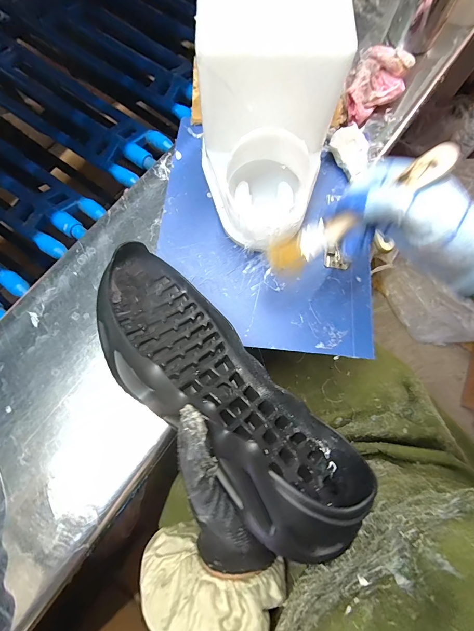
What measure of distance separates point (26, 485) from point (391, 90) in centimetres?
63.5

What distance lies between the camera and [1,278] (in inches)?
15.63

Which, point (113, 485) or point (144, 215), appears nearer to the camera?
point (113, 485)

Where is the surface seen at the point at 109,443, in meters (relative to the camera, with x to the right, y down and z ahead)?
(-0.129, 0.130, 0.320)

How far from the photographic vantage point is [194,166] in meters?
0.40

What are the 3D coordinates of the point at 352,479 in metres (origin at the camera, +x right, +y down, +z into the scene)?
(0.092, 0.131, 0.251)

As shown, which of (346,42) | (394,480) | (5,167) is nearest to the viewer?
(346,42)

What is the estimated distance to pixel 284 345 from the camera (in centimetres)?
34.5

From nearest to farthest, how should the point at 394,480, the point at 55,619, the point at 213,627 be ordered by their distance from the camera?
the point at 213,627
the point at 394,480
the point at 55,619

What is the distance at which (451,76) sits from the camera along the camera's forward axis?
104.7 centimetres

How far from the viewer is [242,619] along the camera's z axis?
0.22m

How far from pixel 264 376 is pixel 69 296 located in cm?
24.0

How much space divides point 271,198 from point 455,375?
1035mm

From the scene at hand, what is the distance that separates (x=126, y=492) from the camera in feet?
1.02

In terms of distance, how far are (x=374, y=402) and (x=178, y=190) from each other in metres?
0.39

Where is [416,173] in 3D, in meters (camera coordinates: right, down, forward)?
(0.135, -0.107, 0.237)

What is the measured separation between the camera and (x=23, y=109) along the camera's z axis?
48.8cm

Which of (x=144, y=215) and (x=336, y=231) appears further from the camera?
(x=144, y=215)

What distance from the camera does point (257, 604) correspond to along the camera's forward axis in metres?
0.23

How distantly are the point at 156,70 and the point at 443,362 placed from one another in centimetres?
113.3

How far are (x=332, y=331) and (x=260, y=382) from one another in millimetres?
114

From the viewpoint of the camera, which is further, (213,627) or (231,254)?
(231,254)

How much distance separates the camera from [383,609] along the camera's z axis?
0.15 meters
